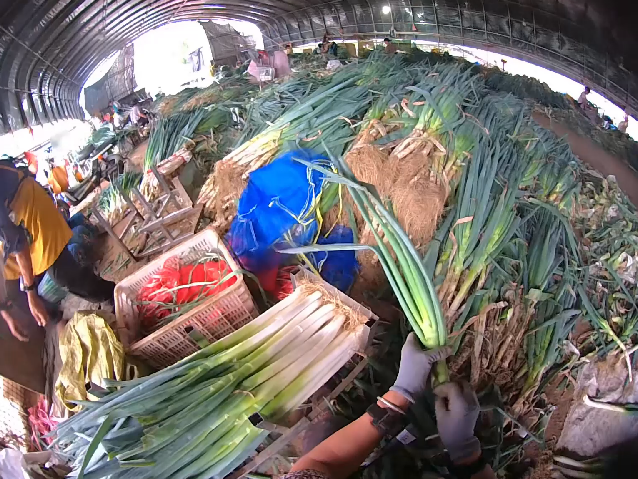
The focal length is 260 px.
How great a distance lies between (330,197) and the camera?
3.690ft

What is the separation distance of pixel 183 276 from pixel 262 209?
17.97 inches

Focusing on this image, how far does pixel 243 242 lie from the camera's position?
3.677ft

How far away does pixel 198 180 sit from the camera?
134.8 centimetres

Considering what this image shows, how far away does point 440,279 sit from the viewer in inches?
35.73

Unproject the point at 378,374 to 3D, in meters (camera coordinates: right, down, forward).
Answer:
(0.190, 0.416, 0.703)

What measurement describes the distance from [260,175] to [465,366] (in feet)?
3.934

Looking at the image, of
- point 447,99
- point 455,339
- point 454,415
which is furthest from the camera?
point 447,99

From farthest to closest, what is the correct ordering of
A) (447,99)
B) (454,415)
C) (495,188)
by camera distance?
(447,99) → (495,188) → (454,415)

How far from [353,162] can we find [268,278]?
62.0cm

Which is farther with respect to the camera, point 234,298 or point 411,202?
point 411,202

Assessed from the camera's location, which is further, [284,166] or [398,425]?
[284,166]

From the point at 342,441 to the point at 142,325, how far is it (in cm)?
94.8

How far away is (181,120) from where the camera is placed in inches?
81.24

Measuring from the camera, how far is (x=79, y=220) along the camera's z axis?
157.2cm

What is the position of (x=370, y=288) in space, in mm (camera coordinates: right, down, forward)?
(217, 204, 1057)

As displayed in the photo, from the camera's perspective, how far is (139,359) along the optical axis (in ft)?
2.206

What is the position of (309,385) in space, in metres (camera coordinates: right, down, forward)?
(-0.019, 0.359, 0.560)

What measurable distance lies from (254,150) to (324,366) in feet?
3.604

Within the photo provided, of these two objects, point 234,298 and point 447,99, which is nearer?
point 234,298

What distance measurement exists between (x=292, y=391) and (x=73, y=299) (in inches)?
69.38

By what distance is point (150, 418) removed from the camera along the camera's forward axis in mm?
334

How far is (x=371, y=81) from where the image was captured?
175.3 centimetres
